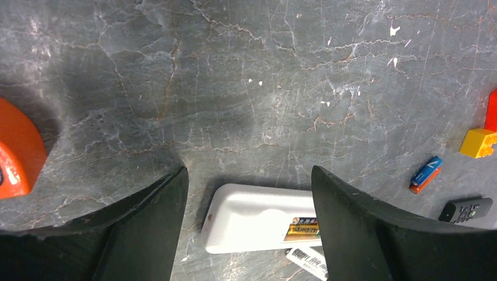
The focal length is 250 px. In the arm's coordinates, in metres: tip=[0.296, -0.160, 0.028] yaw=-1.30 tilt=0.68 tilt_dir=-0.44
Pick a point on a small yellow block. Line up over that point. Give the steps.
Small yellow block: at (480, 139)
Where the gripper would land: (235, 159)
Gap right in the picture ~ 0.320 m
Gap up in the picture ~ -0.041 m, ignoring height (the point only appears above the landing spot because of the viewpoint)
Picture right, in the arm's axes = (cos(yaw), sin(yaw)) = (cos(-1.30), sin(-1.30)) = (0.267, -0.964)
Picture up, in the arm's axes = (-sin(yaw), cos(yaw)) = (0.964, 0.267)
Move = gap right * picture right + gap up * picture up = 0.320 * (0.267, -0.964) + (-0.041) * (0.964, 0.267) = (0.046, -0.319) m
Goal = tip + move = (0.296, -0.160) + (0.046, -0.319) = (0.342, -0.479) m
Distance to move = sqrt(0.046**2 + (-0.319)**2) = 0.322 m
Lined up before moving (within 0.02 m)? 0.322 >= 0.02, so no
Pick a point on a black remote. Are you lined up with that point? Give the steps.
Black remote: at (463, 210)
Where the gripper would land: (235, 159)
Gap right in the picture ~ 0.372 m
Gap up in the picture ~ -0.171 m
Picture right, in the arm's axes = (cos(yaw), sin(yaw)) = (cos(-1.30), sin(-1.30)) = (0.267, -0.964)
Picture up, in the arm's axes = (-sin(yaw), cos(yaw)) = (0.964, 0.267)
Move = gap right * picture right + gap up * picture up = 0.372 * (0.267, -0.964) + (-0.171) * (0.964, 0.267) = (-0.066, -0.404) m
Goal = tip + move = (0.296, -0.160) + (-0.066, -0.404) = (0.230, -0.564) m
Distance to move = sqrt((-0.066)**2 + (-0.404)**2) = 0.409 m
Lined up (within 0.02 m)? 0.409 >= 0.02, so no
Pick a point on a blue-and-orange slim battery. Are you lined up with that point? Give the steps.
Blue-and-orange slim battery: at (428, 172)
Where the gripper would land: (235, 159)
Gap right in the picture ~ 0.239 m
Gap up in the picture ~ -0.070 m
Picture right, in the arm's axes = (cos(yaw), sin(yaw)) = (cos(-1.30), sin(-1.30)) = (0.267, -0.964)
Picture up, in the arm's axes = (-sin(yaw), cos(yaw)) = (0.964, 0.267)
Move = gap right * picture right + gap up * picture up = 0.239 * (0.267, -0.964) + (-0.070) * (0.964, 0.267) = (-0.004, -0.249) m
Goal = tip + move = (0.296, -0.160) + (-0.004, -0.249) = (0.292, -0.409) m
Distance to move = sqrt((-0.004)**2 + (-0.249)**2) = 0.249 m
Lined up (within 0.02 m)? 0.249 >= 0.02, so no
